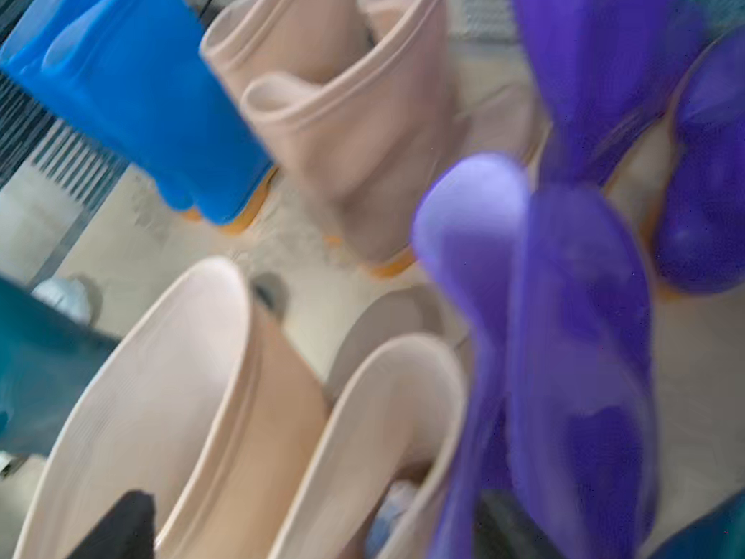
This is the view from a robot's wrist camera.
(1) Estimate the camera's range to the beige boot at (185, 398).
[a] 4.4 in
[b] 0.9 in
[c] 2.0 in
[d] 9.7 in
Solution: [d] 9.7 in
(2) How far do I shift left or right to line up with the beige boot at (185, 398)?
[a] left 2.6 in
[b] right 2.6 in
Solution: [a] left 2.6 in
